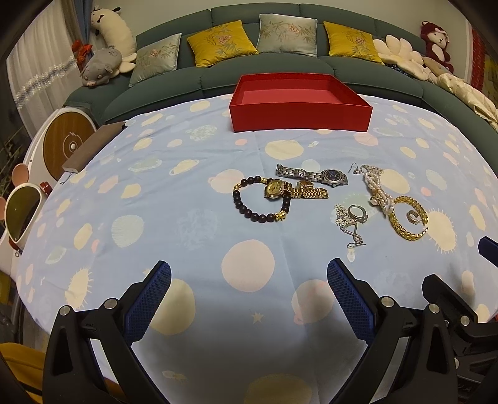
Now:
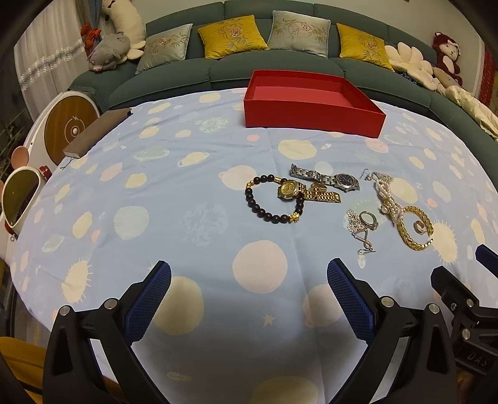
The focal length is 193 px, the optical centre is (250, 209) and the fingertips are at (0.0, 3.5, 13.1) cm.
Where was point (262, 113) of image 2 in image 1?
[249, 117]
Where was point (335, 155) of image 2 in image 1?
[322, 152]
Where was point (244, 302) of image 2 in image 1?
[234, 301]
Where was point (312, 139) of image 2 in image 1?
[300, 138]
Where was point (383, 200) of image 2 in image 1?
[372, 193]
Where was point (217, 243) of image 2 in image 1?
[207, 246]
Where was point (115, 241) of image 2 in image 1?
[113, 249]
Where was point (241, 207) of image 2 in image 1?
[230, 210]
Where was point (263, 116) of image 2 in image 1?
[250, 119]
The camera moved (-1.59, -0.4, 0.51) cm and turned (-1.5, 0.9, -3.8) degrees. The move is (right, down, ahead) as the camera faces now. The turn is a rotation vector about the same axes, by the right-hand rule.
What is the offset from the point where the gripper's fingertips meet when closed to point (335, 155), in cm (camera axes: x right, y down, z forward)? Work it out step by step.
In image 1: (322, 152)
Lens distortion: too large to triangulate
Estimated depth ≈ 24.2 cm
Right of the camera ≈ 11.8 cm
Down from the camera ≈ -7.4 cm
From the fingertips = (right, down, depth) - fingertips = (11.8, -7.4, 24.2) - (0.0, 3.5, 13.1) = (11.8, -10.9, 11.1) cm
Would the fingertips close on that exact spot? no
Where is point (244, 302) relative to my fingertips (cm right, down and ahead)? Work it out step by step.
In image 1: (234, 301)
Lens distortion: too large to triangulate
Estimated depth ≈ 14.0 cm
Right of the camera ≈ -0.4 cm
Down from the camera ≈ 7.4 cm
From the fingertips = (right, down, depth) - fingertips = (-0.4, 7.4, 14.0) - (0.0, 3.5, 13.1) = (-0.4, 3.9, 0.9) cm
Would the fingertips close on that exact spot? no
